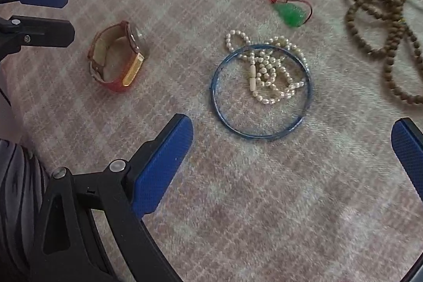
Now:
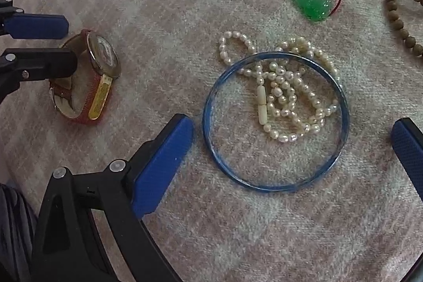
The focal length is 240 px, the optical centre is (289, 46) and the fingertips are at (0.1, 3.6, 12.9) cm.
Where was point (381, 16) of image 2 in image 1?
[342, 25]
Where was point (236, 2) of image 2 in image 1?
[239, 11]
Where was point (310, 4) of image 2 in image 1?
[290, 15]
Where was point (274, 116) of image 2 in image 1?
[260, 86]
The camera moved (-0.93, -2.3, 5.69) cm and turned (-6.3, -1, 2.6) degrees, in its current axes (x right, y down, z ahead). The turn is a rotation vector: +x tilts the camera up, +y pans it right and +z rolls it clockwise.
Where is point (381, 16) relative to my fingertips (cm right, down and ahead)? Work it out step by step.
In image 1: (342, 25)
Lens distortion: too large to triangulate
Depth ≈ 13.7 cm
Right of the camera ≈ 5.6 cm
Down from the camera ≈ -1.8 cm
Offset = (right, down, depth) - fingertips = (5.6, -1.8, 13.7) - (0.1, 3.6, 12.9) = (5.5, -5.4, 0.8) cm
Would the fingertips close on that exact spot? no
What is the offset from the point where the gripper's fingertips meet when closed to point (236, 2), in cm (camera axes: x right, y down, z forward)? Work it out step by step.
In image 1: (239, 11)
Lens distortion: small
Corrected for the turn = (239, 11) rotated by (6.3, 1, -2.6) degrees = (240, -14)
Parallax in y = -14 - 2 = -16 px
Pixels from centre = -14 - 46 = -60 px
Depth = (focal length · move down - pixels from centre · move ahead) / parallax = (240 · (-2.3) - (-60) · 5.69) / (-16) = (-552 - (-341.4)) / (-16) = -210.6 / (-16) = 13.2 cm
Right of the camera = (x - centre x) · depth / focal length = (236 - 289) · 13.2 / 240 = -2.9 cm
Down from the camera = (y - centre y) · depth / focal length = (2 - 46) · 13.2 / 240 = -2.4 cm
Offset = (right, down, depth) - fingertips = (-2.9, -2.4, 13.2) - (0.1, 3.6, 12.9) = (-3.0, -6.0, 0.3) cm
Would the fingertips close on that exact spot? no
